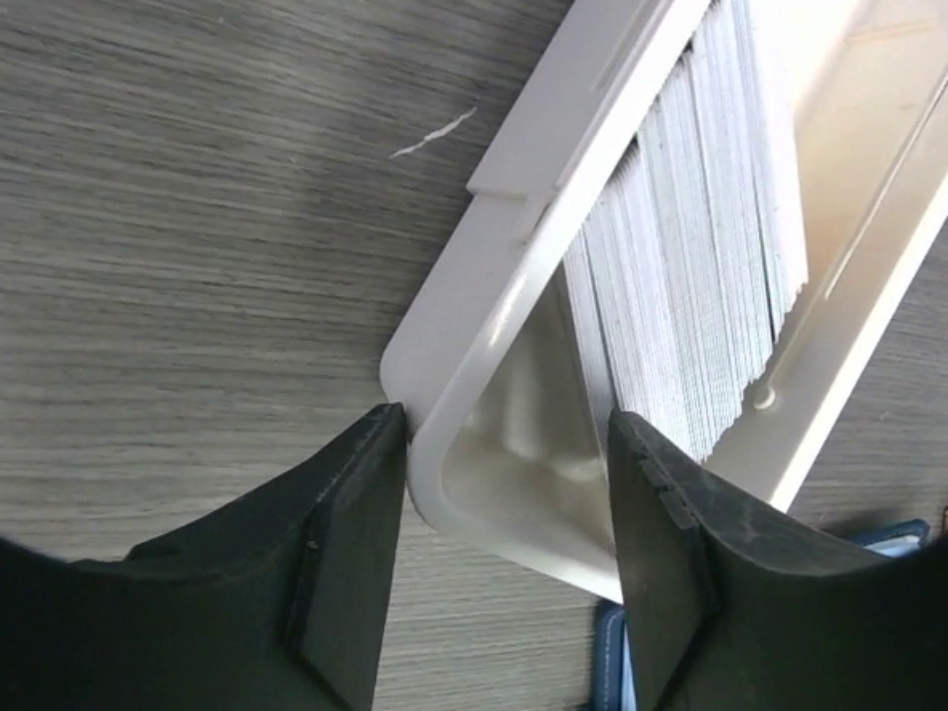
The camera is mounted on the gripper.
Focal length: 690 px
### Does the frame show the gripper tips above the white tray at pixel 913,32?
No.

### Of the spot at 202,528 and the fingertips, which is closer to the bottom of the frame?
The spot at 202,528.

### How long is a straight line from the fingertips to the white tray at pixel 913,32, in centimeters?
About 16.9 centimeters.

